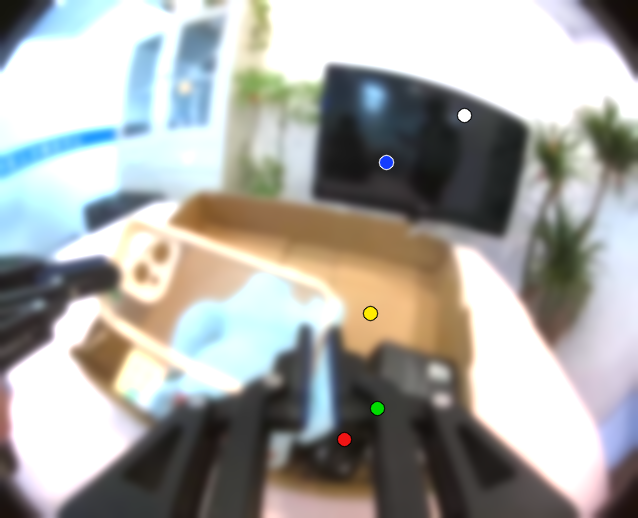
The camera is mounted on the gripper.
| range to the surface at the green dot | 62 millimetres. |
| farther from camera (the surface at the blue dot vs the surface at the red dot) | The surface at the blue dot. |
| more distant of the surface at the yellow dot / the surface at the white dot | The surface at the white dot. |
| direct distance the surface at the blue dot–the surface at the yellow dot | 933 millimetres. |
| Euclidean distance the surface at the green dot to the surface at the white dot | 1297 millimetres. |
